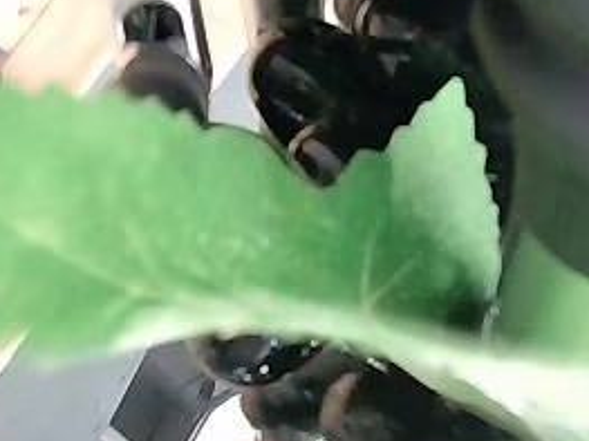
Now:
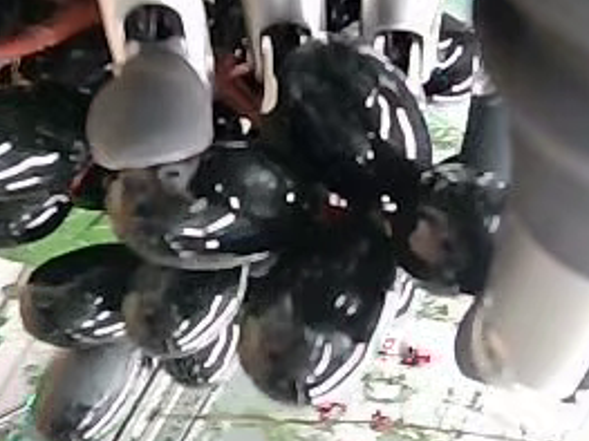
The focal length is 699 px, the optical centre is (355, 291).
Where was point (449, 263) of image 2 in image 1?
moved
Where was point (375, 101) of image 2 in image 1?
moved
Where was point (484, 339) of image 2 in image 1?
moved
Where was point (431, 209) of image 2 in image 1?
moved
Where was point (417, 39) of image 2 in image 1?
moved
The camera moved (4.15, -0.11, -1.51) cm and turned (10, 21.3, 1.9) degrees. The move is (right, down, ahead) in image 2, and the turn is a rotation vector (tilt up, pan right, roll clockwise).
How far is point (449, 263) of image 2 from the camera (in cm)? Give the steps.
Match in image 1: it moved, so can't triangulate
Estimated depth: about 10.8 cm
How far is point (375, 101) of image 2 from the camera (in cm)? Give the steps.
Match in image 1: it moved, so can't triangulate
Estimated depth: about 11.3 cm
